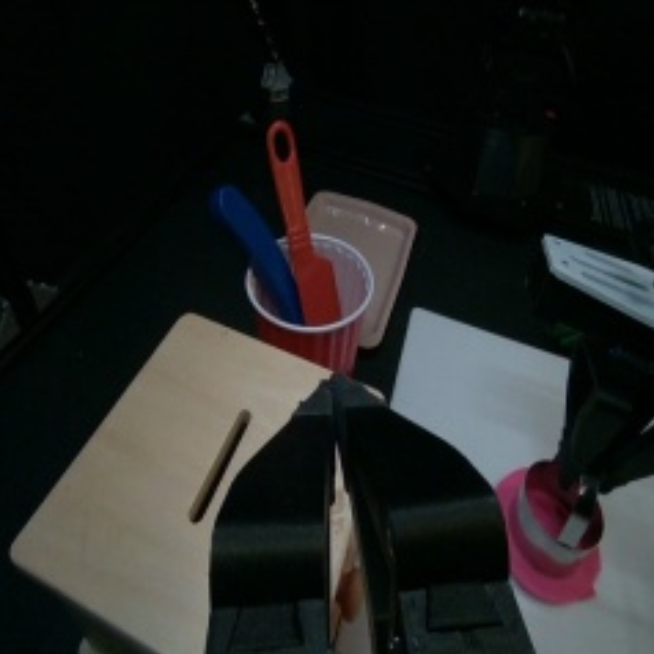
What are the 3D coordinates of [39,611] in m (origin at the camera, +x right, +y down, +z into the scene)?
(-0.205, 0.152, 0.301)

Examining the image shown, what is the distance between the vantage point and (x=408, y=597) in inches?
2.79

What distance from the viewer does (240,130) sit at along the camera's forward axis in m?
0.767

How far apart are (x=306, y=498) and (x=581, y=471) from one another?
10.35 inches

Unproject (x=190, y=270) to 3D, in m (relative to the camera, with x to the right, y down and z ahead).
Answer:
(-0.172, -0.053, 0.543)

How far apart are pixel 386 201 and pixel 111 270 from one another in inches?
15.06

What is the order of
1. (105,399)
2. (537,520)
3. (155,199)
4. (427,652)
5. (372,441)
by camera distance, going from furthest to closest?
(155,199) > (105,399) > (537,520) > (372,441) > (427,652)

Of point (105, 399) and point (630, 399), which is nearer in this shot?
point (630, 399)

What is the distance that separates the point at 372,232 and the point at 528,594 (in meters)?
0.377

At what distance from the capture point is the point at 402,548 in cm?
7.1

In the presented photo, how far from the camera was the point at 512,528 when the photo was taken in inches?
13.09

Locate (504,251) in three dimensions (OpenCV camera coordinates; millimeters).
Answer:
(242, -77, 584)

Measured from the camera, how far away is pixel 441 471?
82mm

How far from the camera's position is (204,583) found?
181 millimetres

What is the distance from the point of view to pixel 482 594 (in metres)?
0.070

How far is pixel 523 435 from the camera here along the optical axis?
401mm

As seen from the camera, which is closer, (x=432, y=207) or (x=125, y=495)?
(x=125, y=495)

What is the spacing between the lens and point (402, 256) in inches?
21.47

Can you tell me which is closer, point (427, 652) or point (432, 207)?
point (427, 652)

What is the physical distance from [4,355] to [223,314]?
0.226 metres

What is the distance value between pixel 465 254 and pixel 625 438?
344mm

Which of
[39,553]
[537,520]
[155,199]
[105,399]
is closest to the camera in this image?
[39,553]

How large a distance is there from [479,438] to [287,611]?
0.358 metres
